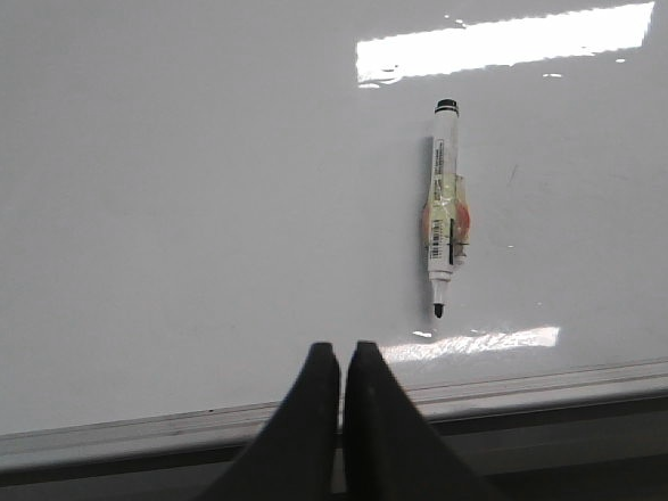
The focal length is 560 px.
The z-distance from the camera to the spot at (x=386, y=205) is 36.5 cm.
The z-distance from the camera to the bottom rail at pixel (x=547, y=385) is 33.6 cm.
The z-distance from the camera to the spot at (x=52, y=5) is 42.1 cm.
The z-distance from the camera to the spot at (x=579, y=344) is 34.1 cm.
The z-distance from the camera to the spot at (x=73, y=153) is 39.1 cm.
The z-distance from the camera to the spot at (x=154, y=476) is 31.9 cm.
